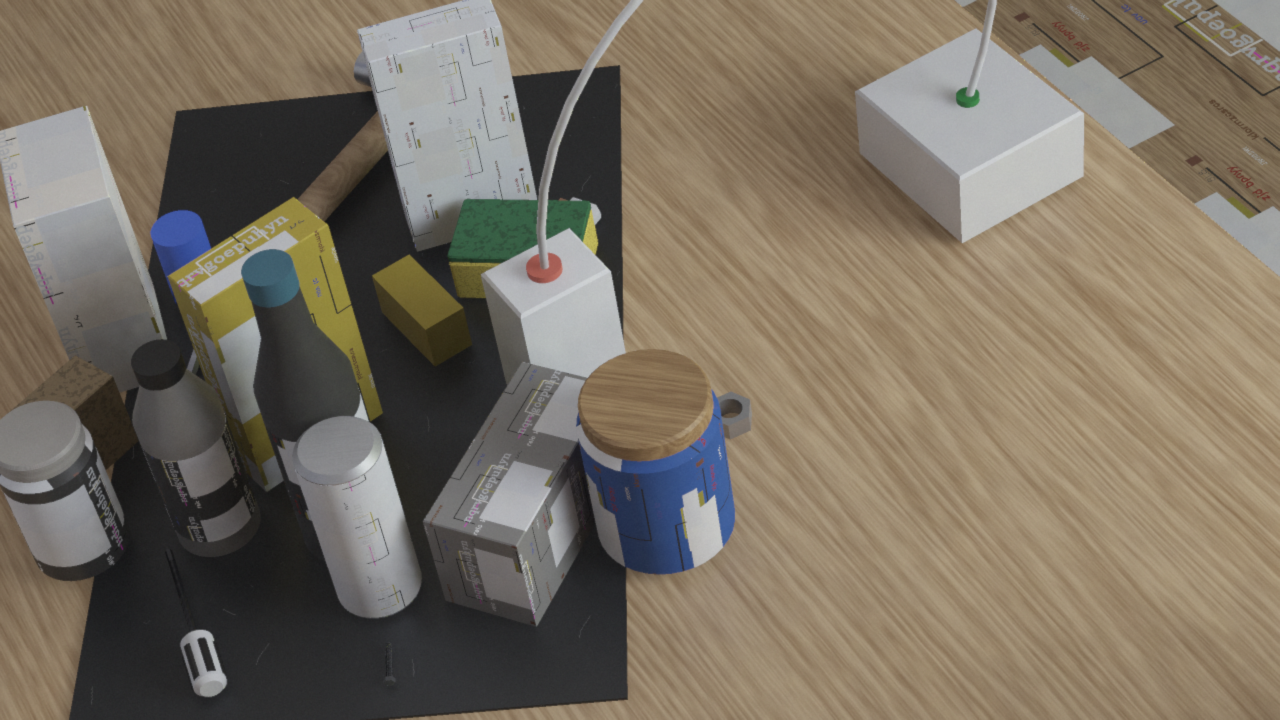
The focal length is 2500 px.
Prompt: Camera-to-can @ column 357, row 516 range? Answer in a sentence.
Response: The z-distance from the camera to the can @ column 357, row 516 is 4.8 ft.

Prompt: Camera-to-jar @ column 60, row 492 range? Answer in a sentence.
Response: The z-distance from the camera to the jar @ column 60, row 492 is 5.0 ft.

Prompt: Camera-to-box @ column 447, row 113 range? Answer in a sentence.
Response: The z-distance from the camera to the box @ column 447, row 113 is 5.5 ft.

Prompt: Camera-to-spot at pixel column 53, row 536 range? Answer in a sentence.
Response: The z-distance from the camera to the spot at pixel column 53, row 536 is 5.1 ft.

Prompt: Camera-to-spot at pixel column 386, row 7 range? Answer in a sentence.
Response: The z-distance from the camera to the spot at pixel column 386, row 7 is 6.4 ft.

